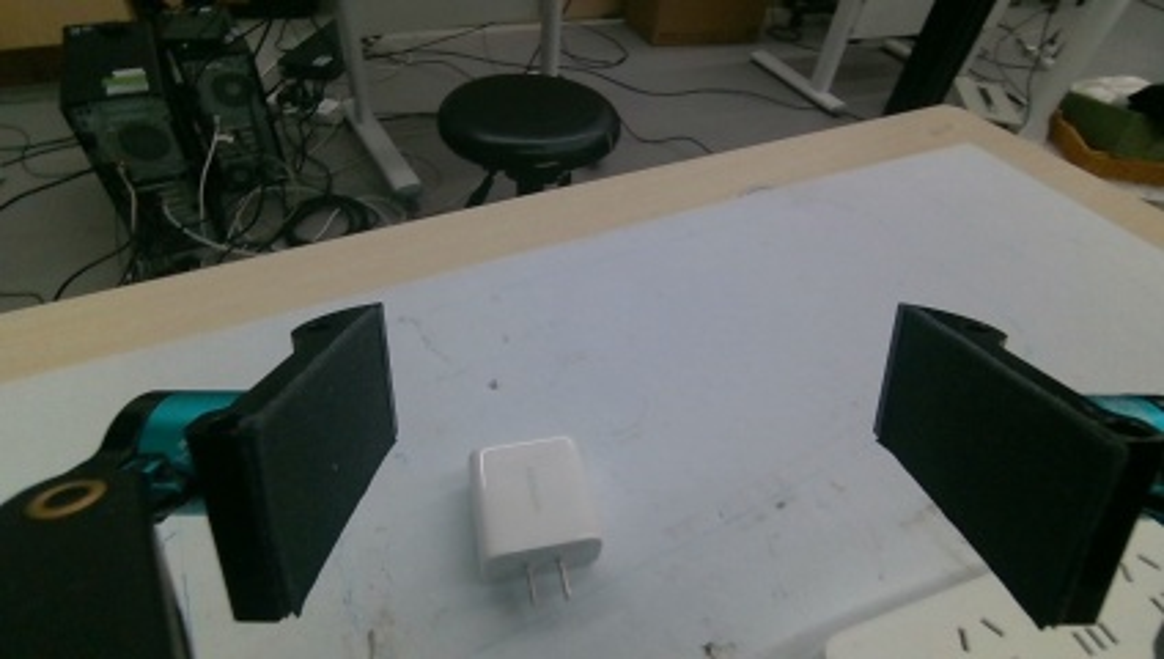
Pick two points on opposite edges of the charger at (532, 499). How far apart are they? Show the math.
Actual size ≈ 5.0 cm
Endpoints: (524, 442), (542, 567)
Size in the image = √((542 − 524)² + (567 − 442)²) = 126 px
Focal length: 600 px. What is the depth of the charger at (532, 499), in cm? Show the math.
Depth = focal length × actual size ÷ size in the image = 600 × 5.0 ÷ 126 = 23.8 cm
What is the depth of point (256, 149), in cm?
139.1
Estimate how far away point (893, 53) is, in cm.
252.4
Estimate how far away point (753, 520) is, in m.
0.27
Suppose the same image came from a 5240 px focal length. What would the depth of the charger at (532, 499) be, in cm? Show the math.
Depth = focal length × actual size ÷ size in the image = 5240 × 5.0 ÷ 126 = 207.9 cm
